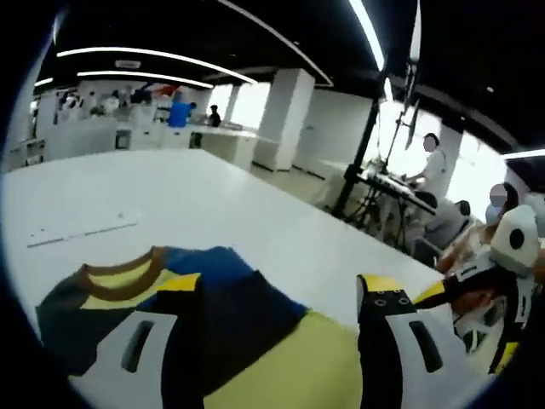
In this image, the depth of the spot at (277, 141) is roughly 3.98 m.
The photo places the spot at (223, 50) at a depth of 3.09 m.
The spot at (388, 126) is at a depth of 3.45 m.
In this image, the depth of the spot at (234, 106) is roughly 5.18 m.
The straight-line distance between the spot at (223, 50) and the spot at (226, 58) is 0.46 m.
